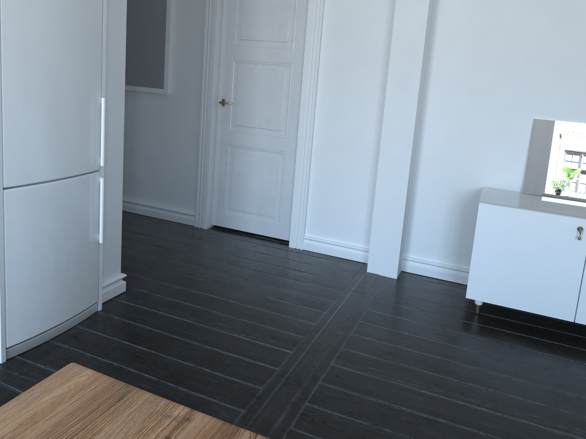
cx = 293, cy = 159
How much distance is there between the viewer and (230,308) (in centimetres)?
301

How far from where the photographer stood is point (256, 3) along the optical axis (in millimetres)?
4097

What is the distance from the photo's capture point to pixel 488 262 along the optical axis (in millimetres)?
3054

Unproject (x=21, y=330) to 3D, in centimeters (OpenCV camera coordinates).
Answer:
(-128, 80, 237)

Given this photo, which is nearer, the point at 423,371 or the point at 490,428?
the point at 490,428

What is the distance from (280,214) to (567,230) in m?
2.17

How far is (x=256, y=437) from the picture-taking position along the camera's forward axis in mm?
964

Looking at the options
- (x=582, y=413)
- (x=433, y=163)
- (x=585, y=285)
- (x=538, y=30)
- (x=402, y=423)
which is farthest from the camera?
(x=433, y=163)

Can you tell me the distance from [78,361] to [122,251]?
147 centimetres

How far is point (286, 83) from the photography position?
409 centimetres

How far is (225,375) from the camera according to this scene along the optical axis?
7.68 ft

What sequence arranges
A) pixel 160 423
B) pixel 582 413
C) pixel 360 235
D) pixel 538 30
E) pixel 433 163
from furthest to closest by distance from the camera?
pixel 360 235 > pixel 433 163 > pixel 538 30 > pixel 582 413 > pixel 160 423

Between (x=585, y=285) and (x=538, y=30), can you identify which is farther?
(x=538, y=30)

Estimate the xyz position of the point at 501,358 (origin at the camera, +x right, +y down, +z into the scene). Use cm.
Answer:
(111, 106, 270)

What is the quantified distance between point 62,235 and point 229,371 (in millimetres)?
1057

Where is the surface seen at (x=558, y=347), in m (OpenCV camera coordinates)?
(1.50, 1.07, 2.85)

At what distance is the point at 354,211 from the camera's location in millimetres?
3934

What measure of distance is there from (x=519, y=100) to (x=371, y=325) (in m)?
1.79

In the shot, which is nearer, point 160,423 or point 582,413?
point 160,423

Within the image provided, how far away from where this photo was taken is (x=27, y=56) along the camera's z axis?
86.4 inches

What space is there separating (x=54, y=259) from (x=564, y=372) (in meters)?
2.64

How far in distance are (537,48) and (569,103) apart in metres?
0.42

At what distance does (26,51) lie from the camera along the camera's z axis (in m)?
2.19
